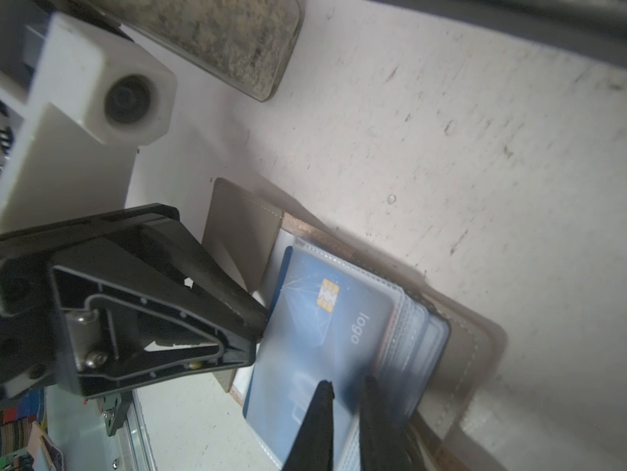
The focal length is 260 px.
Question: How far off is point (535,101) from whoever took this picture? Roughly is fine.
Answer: 0.07 m, roughly.

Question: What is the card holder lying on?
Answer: The card holder is lying on a scuffed white surface.

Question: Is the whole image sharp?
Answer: No, the image is somewhat soft, and the dark gripper tips at the bottom edge are blurry.

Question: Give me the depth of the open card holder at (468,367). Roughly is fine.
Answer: Close to 0.08 m.

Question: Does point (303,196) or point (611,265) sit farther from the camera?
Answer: Point (303,196), by depth.

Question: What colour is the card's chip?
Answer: The chip on the card is gold.

